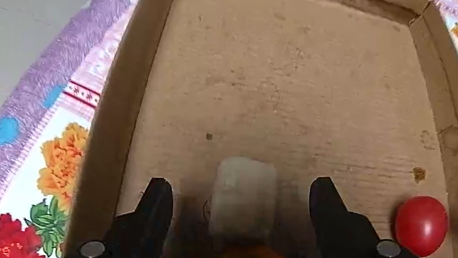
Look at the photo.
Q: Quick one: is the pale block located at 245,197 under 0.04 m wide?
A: Yes
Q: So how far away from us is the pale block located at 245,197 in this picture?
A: Depth: 12.8 cm.
